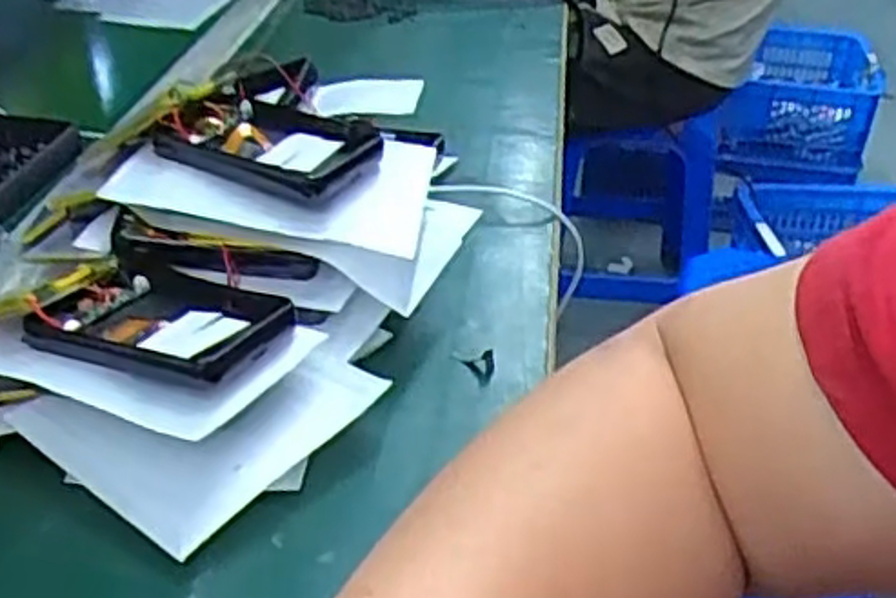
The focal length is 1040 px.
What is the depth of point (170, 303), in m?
0.474
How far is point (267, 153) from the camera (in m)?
0.539
